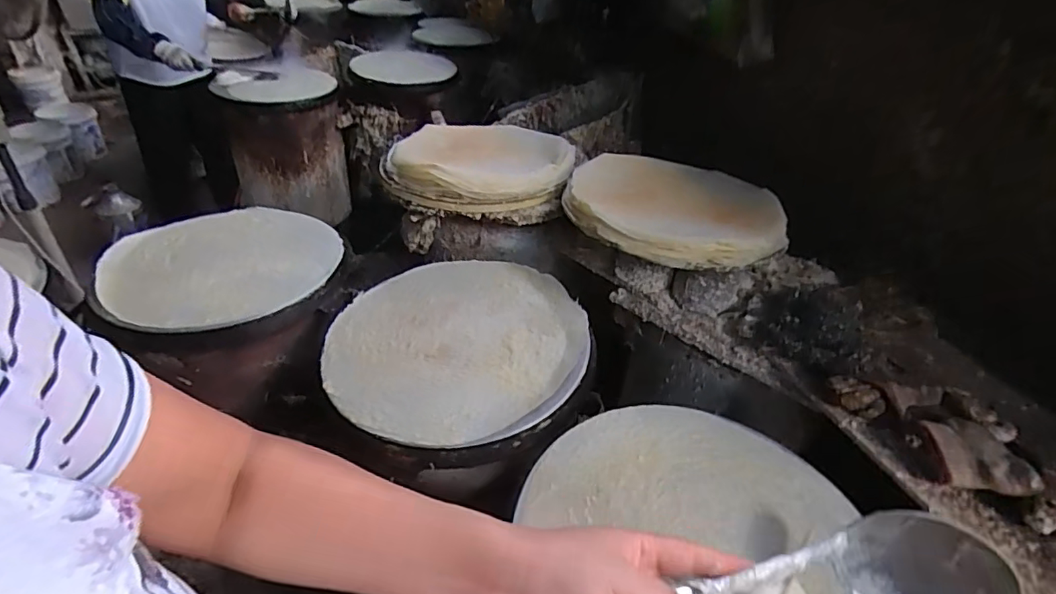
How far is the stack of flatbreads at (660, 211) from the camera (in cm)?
92.0
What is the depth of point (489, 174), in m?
1.039
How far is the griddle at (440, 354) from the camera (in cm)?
75.0
